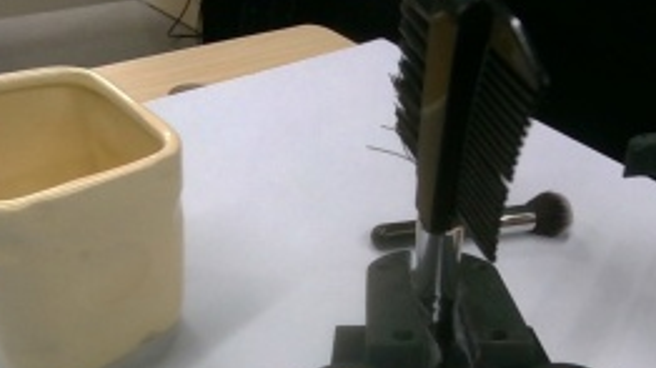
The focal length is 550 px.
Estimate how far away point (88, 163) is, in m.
0.261
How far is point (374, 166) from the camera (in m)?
0.432
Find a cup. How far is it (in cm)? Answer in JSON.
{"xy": [33, 158], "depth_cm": 24.3}
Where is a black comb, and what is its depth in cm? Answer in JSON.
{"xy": [469, 81], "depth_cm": 7.2}
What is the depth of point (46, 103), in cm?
23.3
